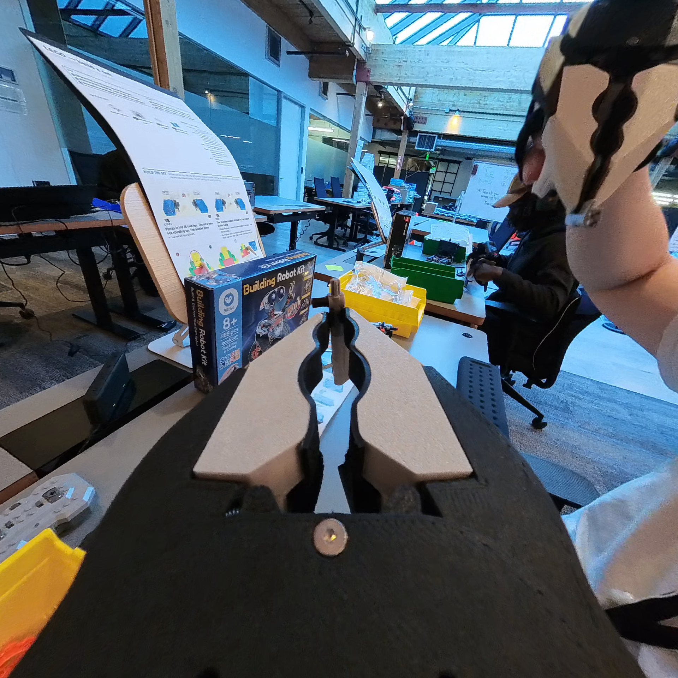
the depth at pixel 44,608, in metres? 0.25
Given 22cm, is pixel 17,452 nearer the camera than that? No
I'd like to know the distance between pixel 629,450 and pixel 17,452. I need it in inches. 97
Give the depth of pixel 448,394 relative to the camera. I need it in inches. 3
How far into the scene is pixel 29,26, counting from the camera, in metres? 2.93
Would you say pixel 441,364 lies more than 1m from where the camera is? No
